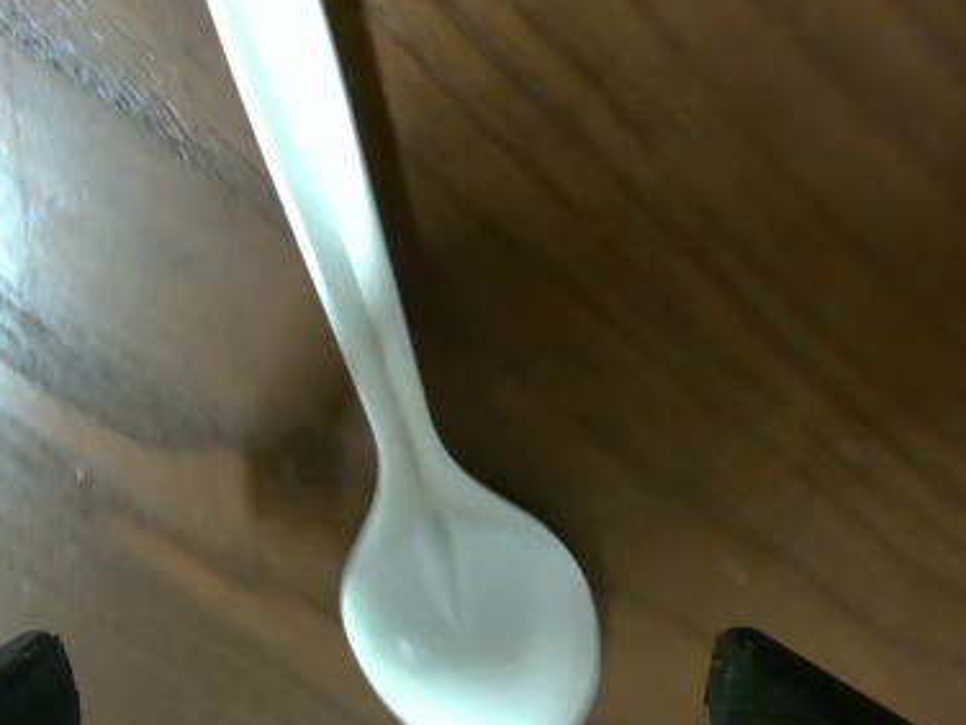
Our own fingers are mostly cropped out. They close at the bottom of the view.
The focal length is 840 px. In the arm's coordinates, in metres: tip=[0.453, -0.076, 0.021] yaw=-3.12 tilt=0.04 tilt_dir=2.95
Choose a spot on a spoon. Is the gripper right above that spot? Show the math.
Spoon: pixel (471, 626)
Spot straight below the gripper: (366, 527)
Gap right in the picture ≈ 0.017 m
Gap up in the picture ≈ -0.018 m
Picture right, in the arm's axes = (cos(yaw), sin(yaw)) = (cos(-3.12), sin(-3.12)) = (-1.000, -0.022)
Picture up, in the arm's axes = (-sin(yaw), cos(yaw)) = (0.022, -1.000)
Move = gap right × picture right + gap up × picture up = 0.017 × (-1.000, -0.022) + (-0.018) × (0.022, -1.000) = (-0.017, 0.018) m
Goal = tip + move = (0.453, -0.076) + (-0.017, 0.018) = (0.436, -0.058) m
Length of the move = √((-0.017)² + 0.018²) = 0.025 m
Lined up (within 0.02 m)? 0.025 ≥ 0.02, so no
